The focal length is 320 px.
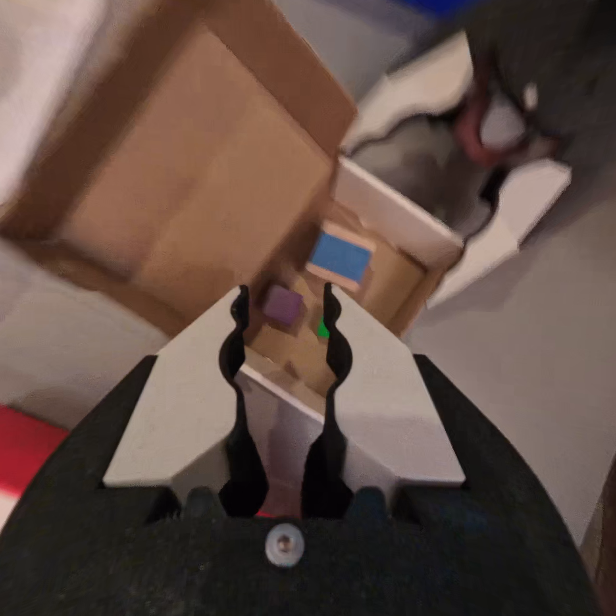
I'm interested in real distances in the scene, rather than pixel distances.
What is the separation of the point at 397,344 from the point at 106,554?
8.5 cm

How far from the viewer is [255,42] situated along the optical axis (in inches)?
6.68

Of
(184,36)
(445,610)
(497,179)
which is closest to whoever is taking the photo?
(445,610)

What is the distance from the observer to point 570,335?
0.912ft

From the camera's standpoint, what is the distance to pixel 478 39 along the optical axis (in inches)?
6.90

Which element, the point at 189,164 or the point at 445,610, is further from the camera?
the point at 189,164

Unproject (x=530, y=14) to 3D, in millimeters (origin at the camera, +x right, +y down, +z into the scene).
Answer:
(103, -136, 163)

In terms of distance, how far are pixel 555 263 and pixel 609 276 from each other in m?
0.045

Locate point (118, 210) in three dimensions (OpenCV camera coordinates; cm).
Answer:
(-10.4, -5.2, 17.1)

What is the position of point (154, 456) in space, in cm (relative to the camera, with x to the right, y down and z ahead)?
(-3.2, 3.1, 6.3)

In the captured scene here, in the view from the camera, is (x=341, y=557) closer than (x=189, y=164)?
Yes

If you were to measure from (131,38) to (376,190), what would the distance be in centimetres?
15.3

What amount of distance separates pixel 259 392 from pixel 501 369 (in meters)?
0.200

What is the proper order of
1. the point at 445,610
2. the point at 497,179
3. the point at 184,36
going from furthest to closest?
1. the point at 497,179
2. the point at 184,36
3. the point at 445,610

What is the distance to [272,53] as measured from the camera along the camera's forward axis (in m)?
0.171

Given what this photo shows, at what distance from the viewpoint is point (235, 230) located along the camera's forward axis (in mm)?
201

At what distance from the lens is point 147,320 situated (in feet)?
0.489

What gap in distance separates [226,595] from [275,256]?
0.657 ft

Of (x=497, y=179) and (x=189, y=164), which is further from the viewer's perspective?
(x=497, y=179)

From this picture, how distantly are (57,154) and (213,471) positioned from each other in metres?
0.145

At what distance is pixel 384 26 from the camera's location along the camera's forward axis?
29.2 cm

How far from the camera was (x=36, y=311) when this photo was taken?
252 millimetres

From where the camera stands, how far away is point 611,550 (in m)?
0.301
